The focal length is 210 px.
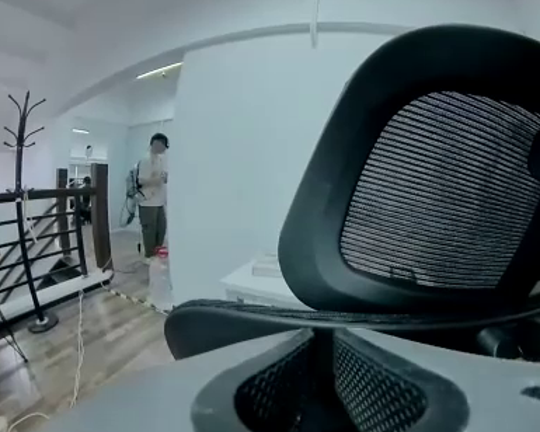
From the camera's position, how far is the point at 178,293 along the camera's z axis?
1706mm

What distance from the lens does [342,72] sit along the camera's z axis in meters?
1.075

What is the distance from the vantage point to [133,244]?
12.140 ft

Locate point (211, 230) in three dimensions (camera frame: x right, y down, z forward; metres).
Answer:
(-0.411, 0.100, 1.503)

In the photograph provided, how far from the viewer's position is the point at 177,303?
1731 millimetres

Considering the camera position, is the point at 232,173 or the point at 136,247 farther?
the point at 136,247

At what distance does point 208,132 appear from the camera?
144.3cm

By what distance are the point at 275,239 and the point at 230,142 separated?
2.267ft

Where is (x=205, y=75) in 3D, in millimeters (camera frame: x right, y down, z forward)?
(-506, -1012, 1423)

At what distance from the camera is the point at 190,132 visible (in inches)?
59.09

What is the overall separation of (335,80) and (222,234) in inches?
47.82

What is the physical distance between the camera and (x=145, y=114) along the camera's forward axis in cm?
411.1

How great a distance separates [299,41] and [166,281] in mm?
2078

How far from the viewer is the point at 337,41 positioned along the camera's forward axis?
1065 mm

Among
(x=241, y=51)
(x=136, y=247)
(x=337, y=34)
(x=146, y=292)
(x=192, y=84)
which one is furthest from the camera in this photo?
(x=136, y=247)

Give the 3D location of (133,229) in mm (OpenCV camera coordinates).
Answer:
(-2958, 258, 4440)

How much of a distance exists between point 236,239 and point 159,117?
12.767 ft

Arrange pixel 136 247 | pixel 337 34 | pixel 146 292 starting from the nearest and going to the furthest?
pixel 337 34, pixel 146 292, pixel 136 247

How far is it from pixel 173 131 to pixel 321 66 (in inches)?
44.99

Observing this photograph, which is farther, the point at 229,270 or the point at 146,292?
the point at 146,292

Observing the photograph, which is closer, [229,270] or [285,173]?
[285,173]

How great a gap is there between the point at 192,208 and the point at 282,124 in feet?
2.783

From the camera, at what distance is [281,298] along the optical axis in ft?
2.195
